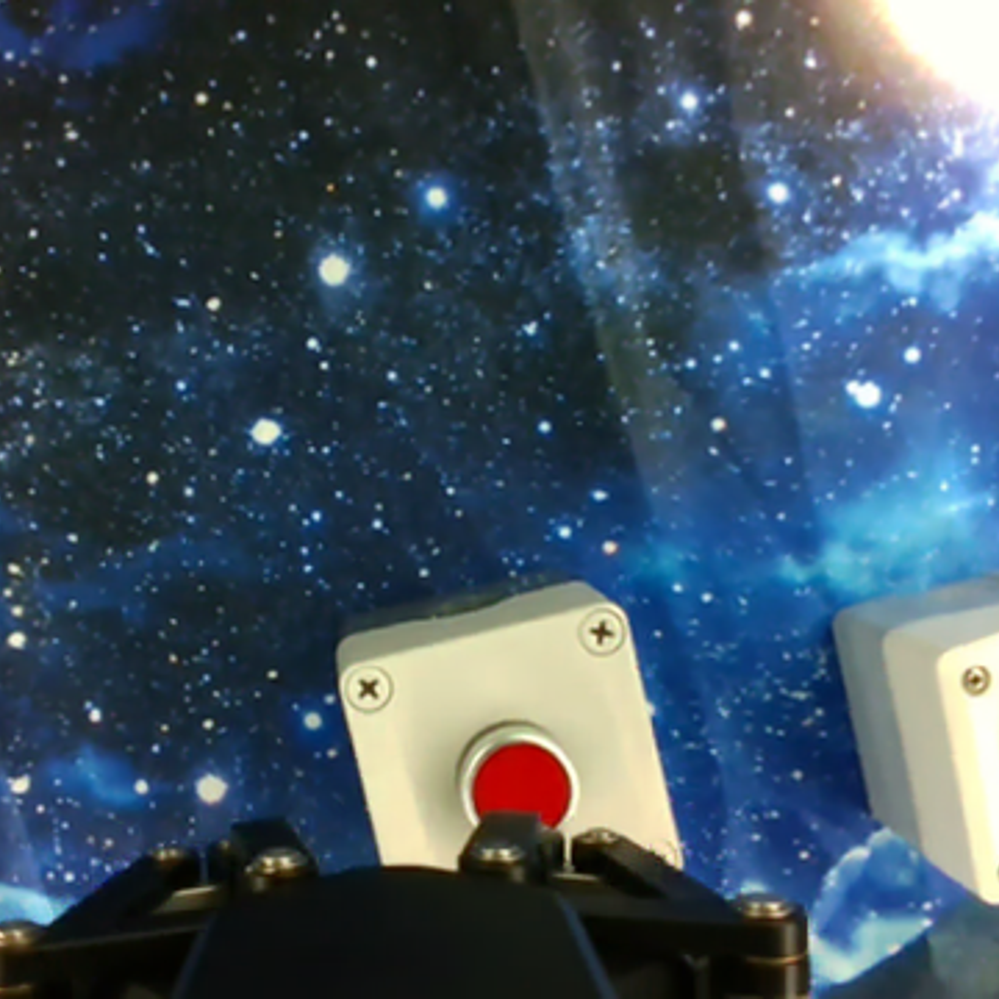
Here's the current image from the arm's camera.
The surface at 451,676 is 8.2 centimeters above the work surface.
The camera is 39.0 centimeters above the work surface.
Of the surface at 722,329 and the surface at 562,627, the surface at 722,329 is lower.
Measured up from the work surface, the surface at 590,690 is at 8.2 centimeters.
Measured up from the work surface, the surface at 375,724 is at 8.2 centimeters.
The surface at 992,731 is 7.3 centimeters above the work surface.
